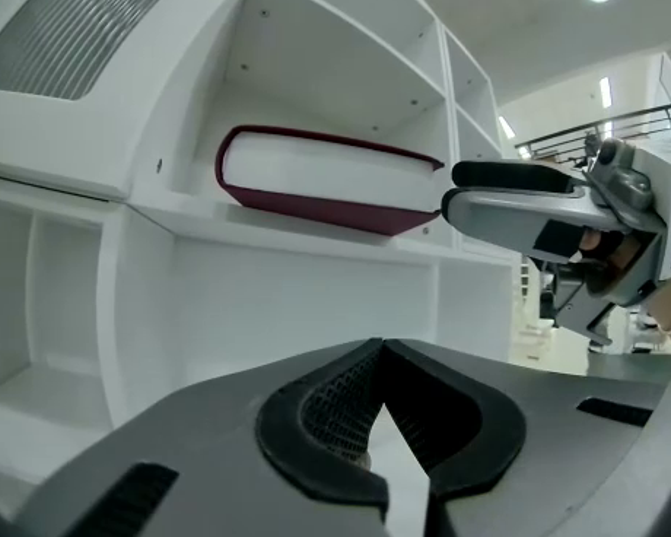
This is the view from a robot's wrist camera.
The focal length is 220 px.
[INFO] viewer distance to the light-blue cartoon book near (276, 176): No light-blue cartoon book in view.
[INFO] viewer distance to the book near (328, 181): 13.7 cm.
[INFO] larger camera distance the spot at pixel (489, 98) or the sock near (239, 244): Not in view.
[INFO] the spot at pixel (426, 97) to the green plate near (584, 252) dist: Not in frame.
